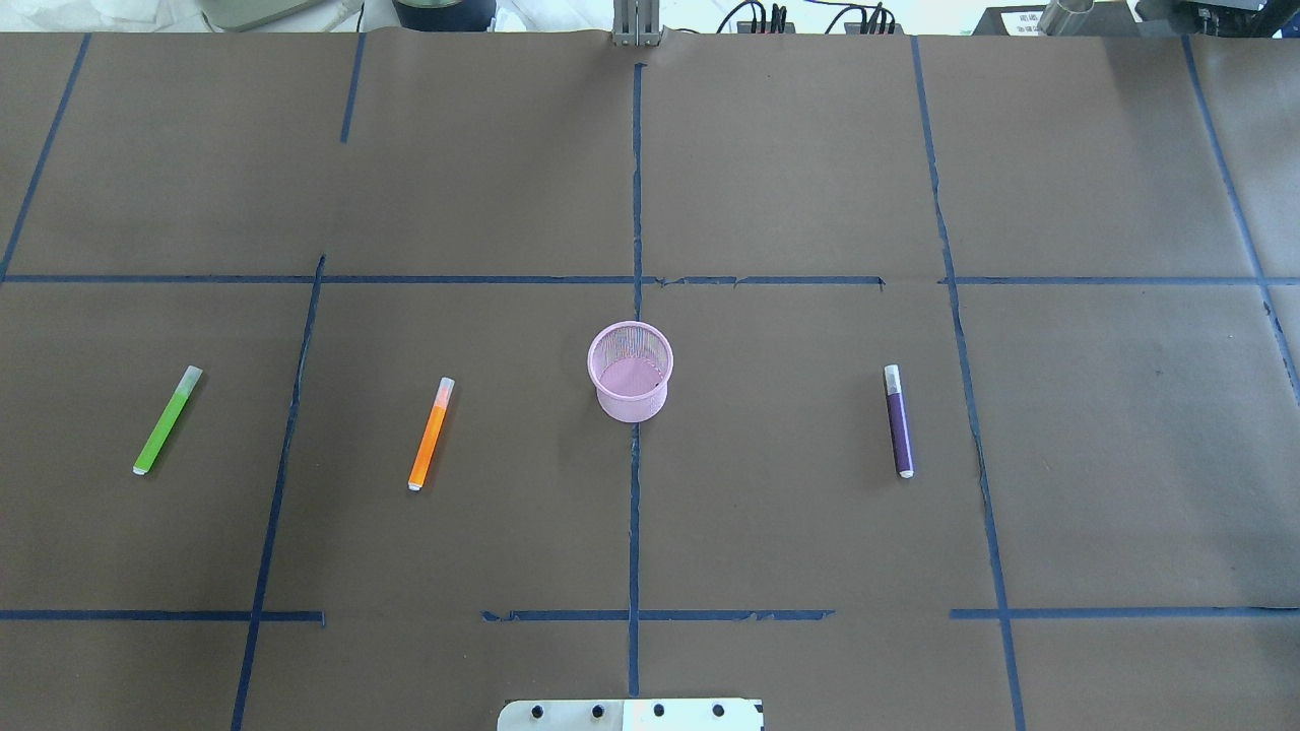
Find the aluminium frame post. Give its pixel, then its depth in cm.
(636, 22), 99.0 cm
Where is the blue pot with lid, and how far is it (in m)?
(429, 15), 1.099 m
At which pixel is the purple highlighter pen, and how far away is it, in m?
(900, 432), 0.824 m
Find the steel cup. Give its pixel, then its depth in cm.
(1056, 19), 108.1 cm
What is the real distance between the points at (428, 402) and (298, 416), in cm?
14.9
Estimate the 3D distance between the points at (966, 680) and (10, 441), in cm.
109.4
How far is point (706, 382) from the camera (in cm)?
85.3
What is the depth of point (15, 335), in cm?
85.9
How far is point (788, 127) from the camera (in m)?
0.984
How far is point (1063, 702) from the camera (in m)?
0.732
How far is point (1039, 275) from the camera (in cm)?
90.3
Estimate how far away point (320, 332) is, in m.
0.864
